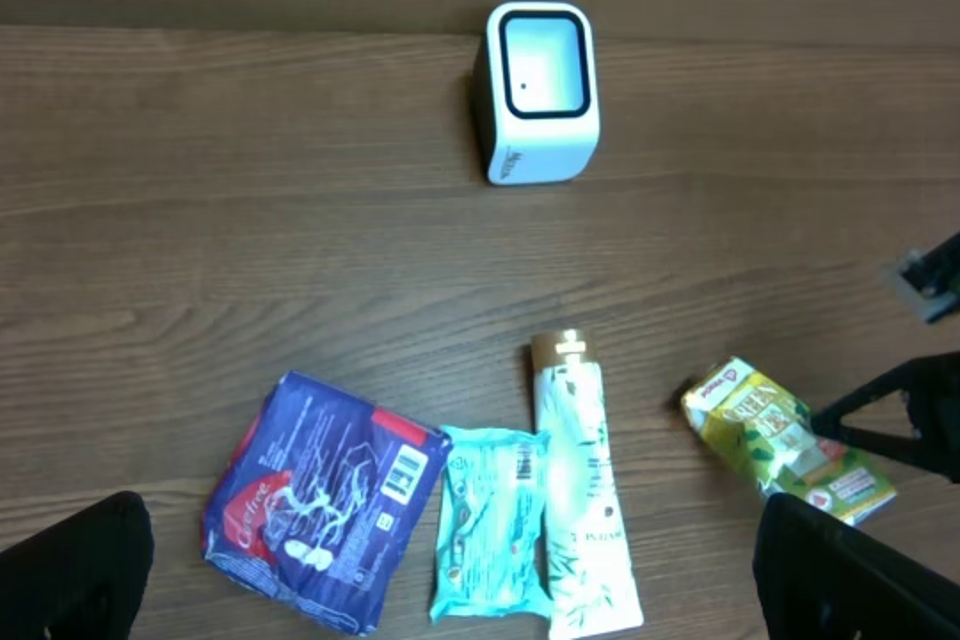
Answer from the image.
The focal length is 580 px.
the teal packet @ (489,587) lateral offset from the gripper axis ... 1.2 inches to the right
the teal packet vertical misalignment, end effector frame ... 9.8 inches down
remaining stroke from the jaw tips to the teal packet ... 7.5 inches
